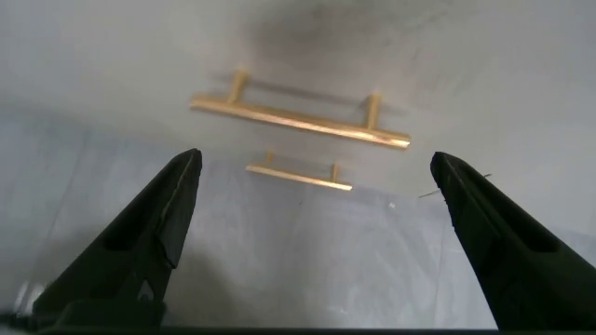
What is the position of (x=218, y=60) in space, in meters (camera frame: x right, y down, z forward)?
(-0.050, -0.069, 0.196)

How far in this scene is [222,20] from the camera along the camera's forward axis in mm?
157

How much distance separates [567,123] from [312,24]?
6.82 inches

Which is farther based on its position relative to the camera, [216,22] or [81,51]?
[81,51]

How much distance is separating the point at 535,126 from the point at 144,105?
0.346 m

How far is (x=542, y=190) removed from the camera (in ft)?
1.046

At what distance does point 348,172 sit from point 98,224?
1.701 feet

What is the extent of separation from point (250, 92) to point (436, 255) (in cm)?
49.8

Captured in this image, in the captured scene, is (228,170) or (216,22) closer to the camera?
(216,22)

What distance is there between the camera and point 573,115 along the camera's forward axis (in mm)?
179

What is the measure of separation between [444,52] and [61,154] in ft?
2.489

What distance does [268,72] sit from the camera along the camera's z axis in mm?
199

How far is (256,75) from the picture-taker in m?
0.206

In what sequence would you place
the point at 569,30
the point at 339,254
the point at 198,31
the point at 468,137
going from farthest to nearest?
1. the point at 339,254
2. the point at 468,137
3. the point at 198,31
4. the point at 569,30

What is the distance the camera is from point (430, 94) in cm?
18.7

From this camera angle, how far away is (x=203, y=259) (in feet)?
1.901

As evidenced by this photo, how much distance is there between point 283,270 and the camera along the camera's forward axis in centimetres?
56.8

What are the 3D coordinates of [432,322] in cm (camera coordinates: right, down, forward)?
(25.1, 28.7, 54.9)

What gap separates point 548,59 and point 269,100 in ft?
0.568

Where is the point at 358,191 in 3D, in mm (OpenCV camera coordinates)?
(123, 50, 601)

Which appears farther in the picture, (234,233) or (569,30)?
(234,233)

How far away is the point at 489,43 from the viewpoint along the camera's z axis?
136mm

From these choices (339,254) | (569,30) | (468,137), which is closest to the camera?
(569,30)
